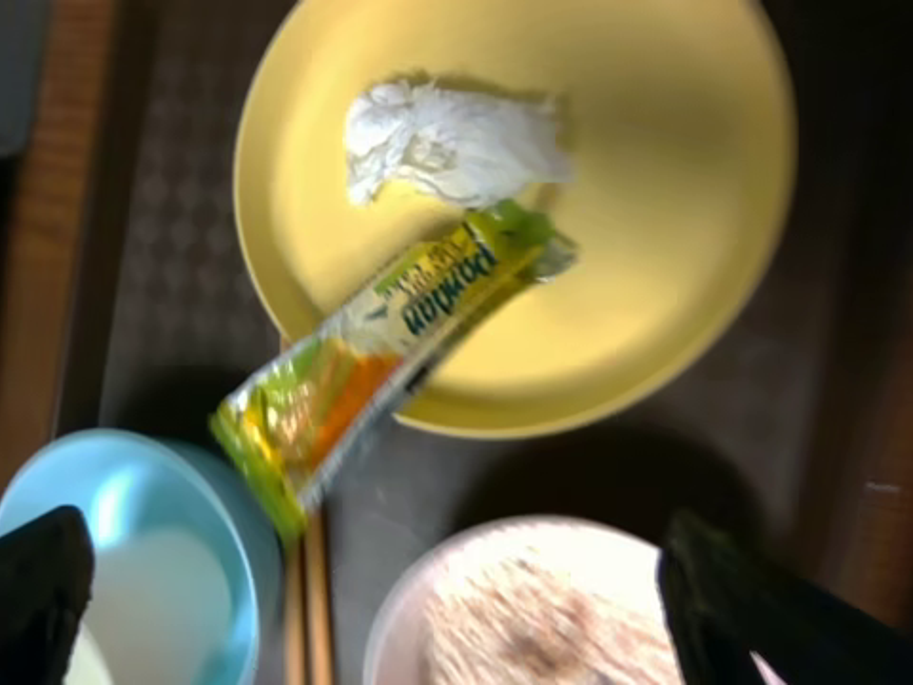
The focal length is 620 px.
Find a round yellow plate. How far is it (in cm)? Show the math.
Location: (662, 73)
Edge pixels: (238, 218), (782, 218)
Apparent span = 782 - 238 = 544 px
True span ≈ 18.3 cm
Depth = focal length × true span / apparent span = 620 × 18.3 / 544 = 20.9 cm
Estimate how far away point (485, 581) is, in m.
0.218
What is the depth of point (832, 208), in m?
0.197
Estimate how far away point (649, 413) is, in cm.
21.3
